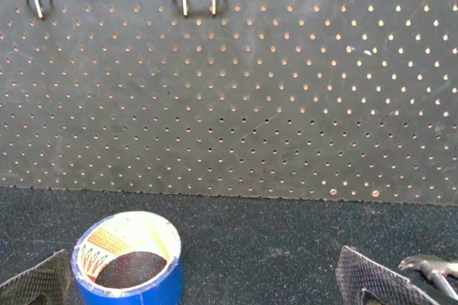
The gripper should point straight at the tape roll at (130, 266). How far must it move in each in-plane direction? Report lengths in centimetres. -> That's 8 cm left and 15 cm down.
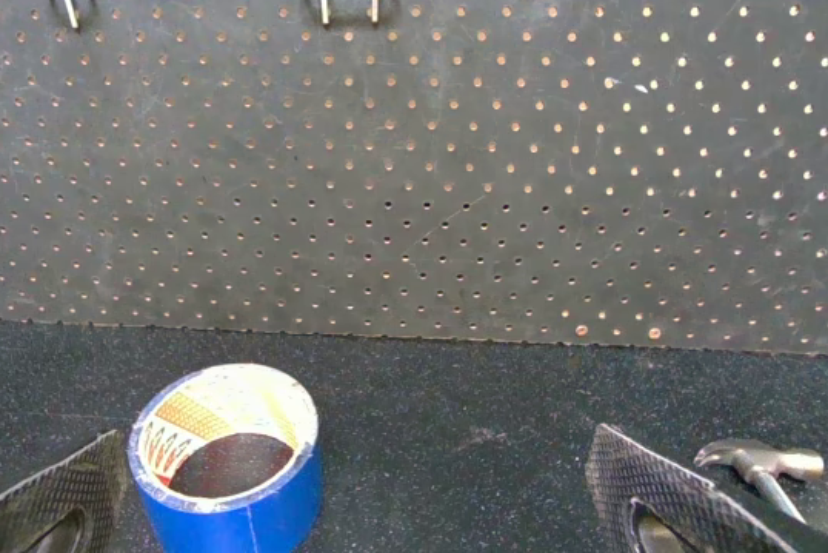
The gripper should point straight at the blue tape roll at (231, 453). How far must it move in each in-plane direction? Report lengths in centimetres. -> That's 8 cm left and 15 cm down.
